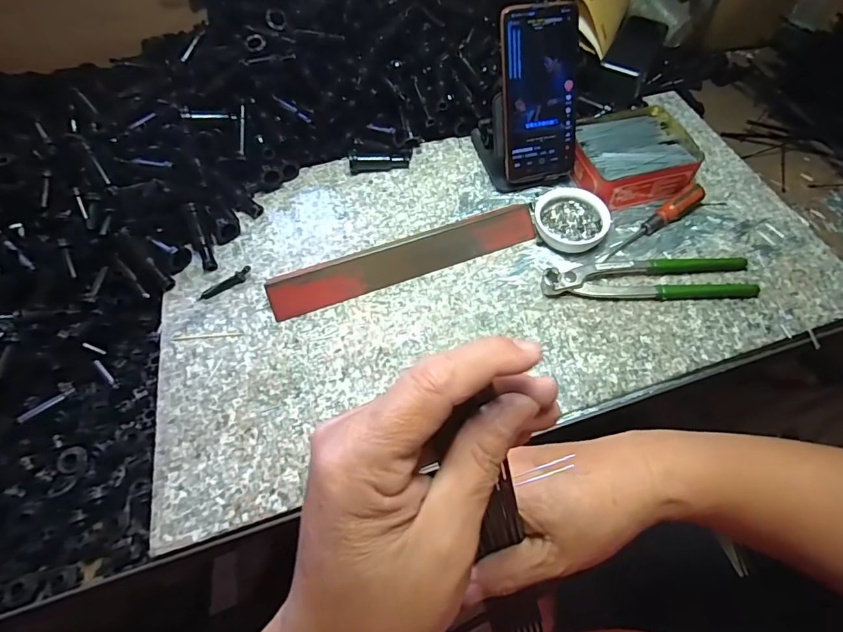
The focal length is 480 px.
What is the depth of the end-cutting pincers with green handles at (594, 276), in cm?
45.0
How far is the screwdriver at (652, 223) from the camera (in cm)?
48.7
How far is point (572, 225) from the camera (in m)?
0.471
